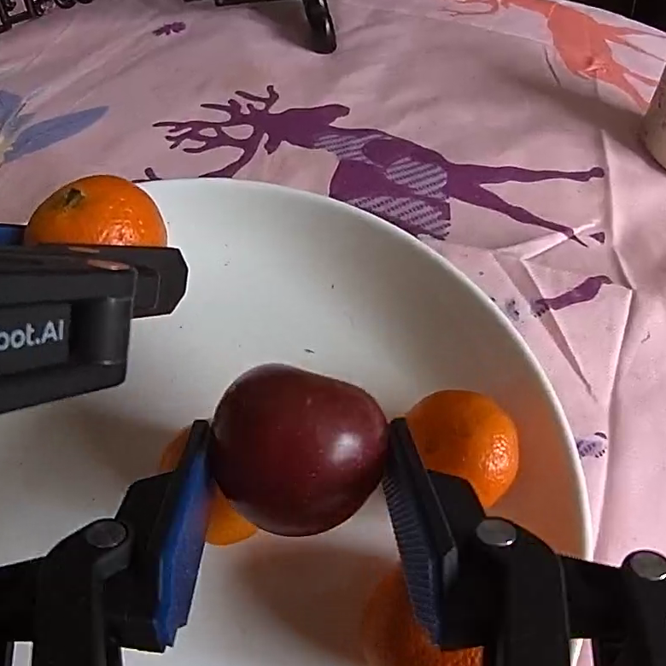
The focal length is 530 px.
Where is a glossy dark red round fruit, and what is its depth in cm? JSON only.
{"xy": [299, 443], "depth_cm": 9.9}
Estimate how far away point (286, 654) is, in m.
0.13
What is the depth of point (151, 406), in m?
0.18
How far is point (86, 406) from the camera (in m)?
0.18
